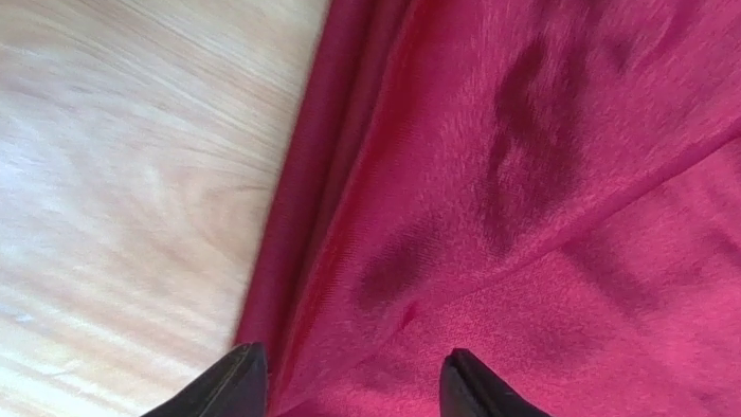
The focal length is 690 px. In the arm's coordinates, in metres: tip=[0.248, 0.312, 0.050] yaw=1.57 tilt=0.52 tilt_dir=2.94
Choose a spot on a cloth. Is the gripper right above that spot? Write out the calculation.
Cloth: pixel (660, 177)
Going straight down, the gripper lands at: (337, 307)
Offset right in the image ~ 0.084 m
Offset up in the image ~ 0.032 m
Image right, in the arm's axes = (cos(yaw), sin(yaw)) = (cos(1.57), sin(1.57)) = (0.001, 1.000)
Image up, in the arm's axes = (-sin(yaw), cos(yaw)) = (-1.000, 0.001)
Move = offset right * image right + offset up * image up = 0.084 * (0.001, 1.000) + 0.032 * (-1.000, 0.001) = (-0.032, 0.084) m
Target = tip + move = (0.248, 0.312) + (-0.032, 0.084) = (0.216, 0.396) m
Distance to move = sqrt((-0.032)**2 + 0.084**2) = 0.090 m
Lined up (within 0.02 m)? 0.090 >= 0.02, so no
